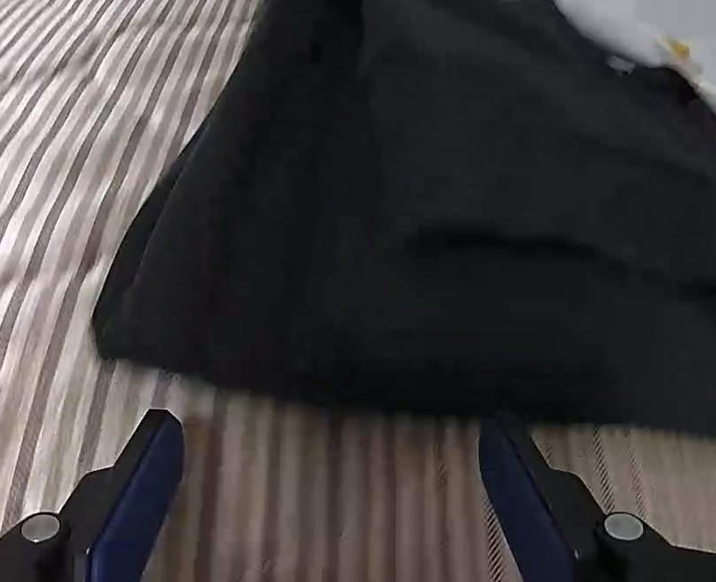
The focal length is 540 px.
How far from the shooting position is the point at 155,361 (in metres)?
0.13

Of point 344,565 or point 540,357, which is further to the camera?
point 540,357

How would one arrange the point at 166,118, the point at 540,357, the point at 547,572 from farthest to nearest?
the point at 166,118
the point at 540,357
the point at 547,572

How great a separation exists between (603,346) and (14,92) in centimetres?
24.2

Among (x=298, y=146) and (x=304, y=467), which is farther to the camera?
(x=298, y=146)

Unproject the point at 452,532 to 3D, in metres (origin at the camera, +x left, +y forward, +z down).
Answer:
(-0.026, 0.133, 0.064)

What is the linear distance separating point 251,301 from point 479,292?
7.1 cm

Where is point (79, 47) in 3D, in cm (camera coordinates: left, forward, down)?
(12.3, 20.0, -10.9)

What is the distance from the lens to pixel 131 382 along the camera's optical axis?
128mm

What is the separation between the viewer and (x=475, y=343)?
6.25 inches

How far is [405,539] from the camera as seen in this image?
0.13m

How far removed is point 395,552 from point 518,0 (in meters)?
0.39

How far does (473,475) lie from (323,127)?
130 millimetres

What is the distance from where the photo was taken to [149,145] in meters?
0.18

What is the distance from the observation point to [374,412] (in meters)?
0.15

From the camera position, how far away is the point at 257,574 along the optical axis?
111mm

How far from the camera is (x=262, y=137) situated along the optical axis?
17.7cm
